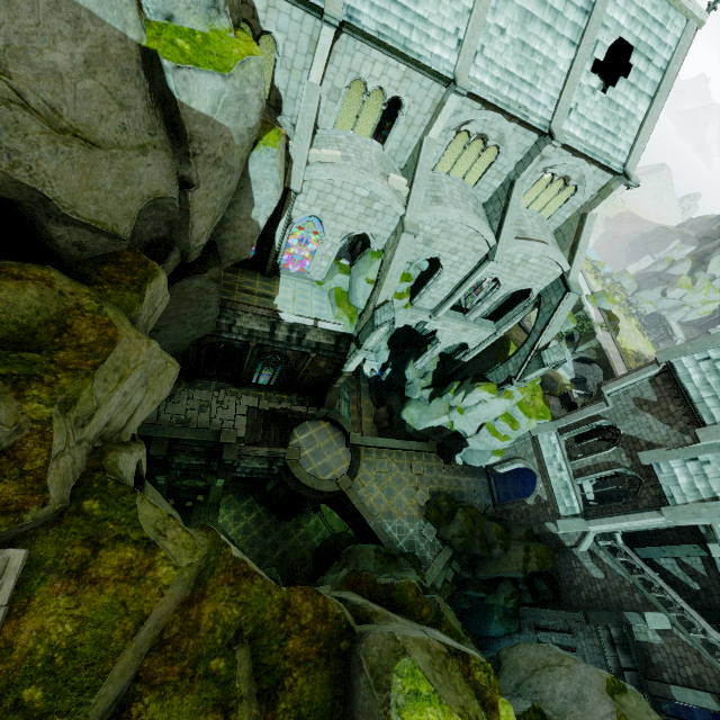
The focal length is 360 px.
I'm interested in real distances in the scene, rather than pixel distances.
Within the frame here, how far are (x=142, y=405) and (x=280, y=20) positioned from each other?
15.6 meters

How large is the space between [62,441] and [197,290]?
7353 millimetres

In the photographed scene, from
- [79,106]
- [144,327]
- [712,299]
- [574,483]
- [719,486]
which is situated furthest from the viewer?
[712,299]

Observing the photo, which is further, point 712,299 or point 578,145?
point 712,299

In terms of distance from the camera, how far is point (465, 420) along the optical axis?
28.3 m

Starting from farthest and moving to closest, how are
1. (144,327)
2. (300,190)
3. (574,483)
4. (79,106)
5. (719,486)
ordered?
(574,483) → (719,486) → (300,190) → (144,327) → (79,106)

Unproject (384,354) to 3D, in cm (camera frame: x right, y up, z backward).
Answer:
(279, 58, -4150)

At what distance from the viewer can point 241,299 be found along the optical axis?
1967 centimetres

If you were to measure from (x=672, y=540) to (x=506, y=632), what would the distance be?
13.2 metres

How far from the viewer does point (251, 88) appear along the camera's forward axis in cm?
894

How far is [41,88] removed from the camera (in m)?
6.52

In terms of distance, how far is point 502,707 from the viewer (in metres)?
8.33

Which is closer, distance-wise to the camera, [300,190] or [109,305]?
[109,305]

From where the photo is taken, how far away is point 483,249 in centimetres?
2077

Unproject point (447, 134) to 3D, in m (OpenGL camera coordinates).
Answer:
(4.48, 11.58, -18.48)

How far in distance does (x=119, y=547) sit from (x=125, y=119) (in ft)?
29.3

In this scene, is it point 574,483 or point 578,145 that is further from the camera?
point 574,483

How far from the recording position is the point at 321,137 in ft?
58.3

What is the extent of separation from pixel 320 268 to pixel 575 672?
71.4 feet

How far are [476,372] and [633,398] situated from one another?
1050 centimetres

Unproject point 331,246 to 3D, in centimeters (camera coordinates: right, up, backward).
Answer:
(-160, 629, -2003)

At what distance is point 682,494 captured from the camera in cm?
1969

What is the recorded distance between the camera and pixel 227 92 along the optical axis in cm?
846
